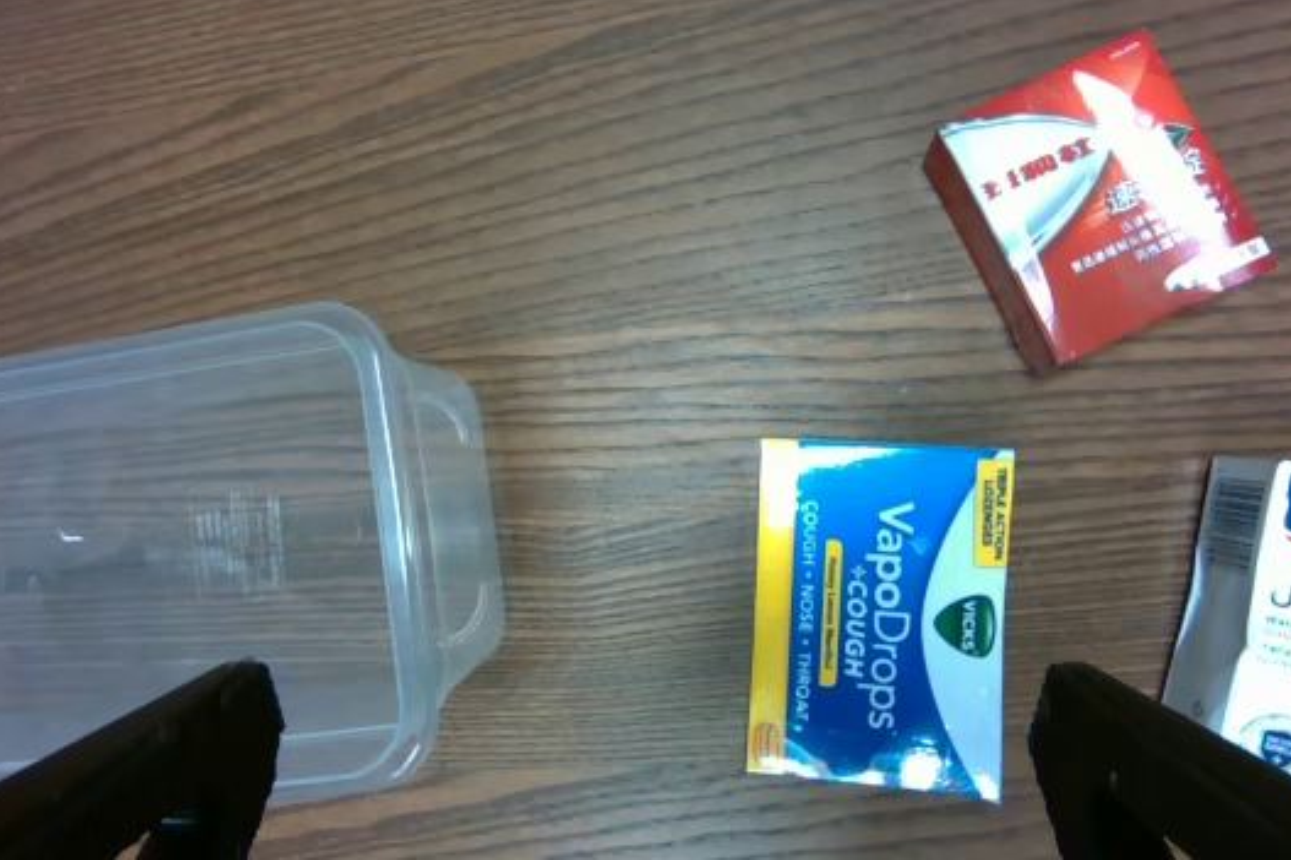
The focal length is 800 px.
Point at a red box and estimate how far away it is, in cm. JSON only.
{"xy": [1106, 226], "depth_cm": 25.1}
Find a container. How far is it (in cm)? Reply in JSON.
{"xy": [202, 488], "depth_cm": 33.2}
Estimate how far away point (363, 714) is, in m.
0.316
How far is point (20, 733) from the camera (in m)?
0.341
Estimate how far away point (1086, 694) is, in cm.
8.4
